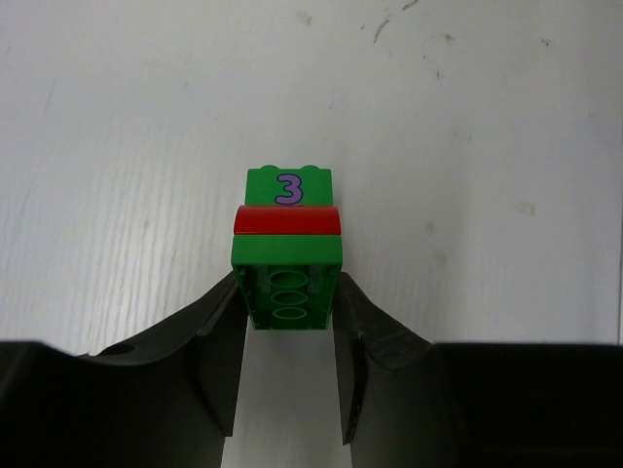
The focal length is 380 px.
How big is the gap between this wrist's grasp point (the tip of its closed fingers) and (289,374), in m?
0.048

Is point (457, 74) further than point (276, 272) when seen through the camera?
Yes

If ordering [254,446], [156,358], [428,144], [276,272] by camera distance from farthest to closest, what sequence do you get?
[428,144]
[254,446]
[276,272]
[156,358]

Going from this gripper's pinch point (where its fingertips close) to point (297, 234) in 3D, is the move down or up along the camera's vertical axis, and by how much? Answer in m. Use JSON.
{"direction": "up", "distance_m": 0.018}

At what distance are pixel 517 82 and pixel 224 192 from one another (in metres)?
0.162

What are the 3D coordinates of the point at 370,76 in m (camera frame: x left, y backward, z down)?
(-0.033, -0.187, -0.079)

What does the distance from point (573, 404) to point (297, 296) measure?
110mm

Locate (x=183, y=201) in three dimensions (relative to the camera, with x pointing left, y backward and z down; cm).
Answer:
(5.4, -17.0, -1.6)

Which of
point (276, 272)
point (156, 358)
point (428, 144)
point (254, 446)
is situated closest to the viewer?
point (156, 358)

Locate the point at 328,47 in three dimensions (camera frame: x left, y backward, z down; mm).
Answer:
(-12, -185, -93)

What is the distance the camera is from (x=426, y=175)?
186 millimetres

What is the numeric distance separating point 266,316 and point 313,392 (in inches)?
1.81

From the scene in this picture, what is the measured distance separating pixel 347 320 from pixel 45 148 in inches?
6.01

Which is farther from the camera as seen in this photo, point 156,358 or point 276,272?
point 276,272

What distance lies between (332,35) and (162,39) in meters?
0.081

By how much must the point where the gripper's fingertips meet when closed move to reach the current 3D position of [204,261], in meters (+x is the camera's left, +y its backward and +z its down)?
(0.038, -0.019, -0.006)

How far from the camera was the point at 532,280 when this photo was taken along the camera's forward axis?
0.189 meters

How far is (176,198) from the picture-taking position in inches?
6.68

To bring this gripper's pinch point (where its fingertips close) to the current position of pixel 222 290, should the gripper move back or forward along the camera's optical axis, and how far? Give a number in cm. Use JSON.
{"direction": "back", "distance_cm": 3.0}

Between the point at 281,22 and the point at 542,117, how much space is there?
142 millimetres

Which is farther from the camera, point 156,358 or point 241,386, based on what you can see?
point 241,386

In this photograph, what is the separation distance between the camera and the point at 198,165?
17.2 cm

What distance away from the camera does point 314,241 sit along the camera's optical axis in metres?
0.113

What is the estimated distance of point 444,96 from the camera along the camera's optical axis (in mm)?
191

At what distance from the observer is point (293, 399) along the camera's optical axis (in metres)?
0.168

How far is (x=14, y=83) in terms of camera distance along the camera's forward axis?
0.541 feet

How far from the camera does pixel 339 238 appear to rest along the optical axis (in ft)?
0.376
